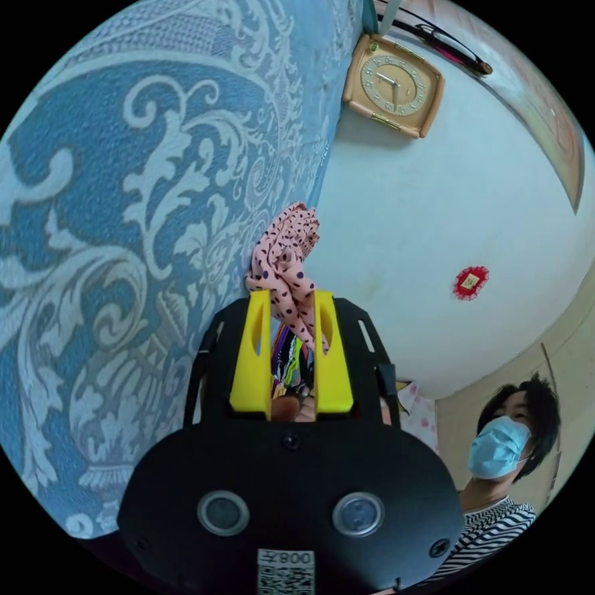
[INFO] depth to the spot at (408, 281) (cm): 136.2
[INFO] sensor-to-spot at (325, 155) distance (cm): 71.0
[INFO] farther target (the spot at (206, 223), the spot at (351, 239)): spot at (351, 239)
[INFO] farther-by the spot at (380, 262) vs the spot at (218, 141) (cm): 121.2
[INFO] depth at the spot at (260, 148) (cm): 15.5
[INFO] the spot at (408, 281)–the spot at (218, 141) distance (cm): 158.5
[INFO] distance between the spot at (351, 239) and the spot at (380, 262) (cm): 29.2
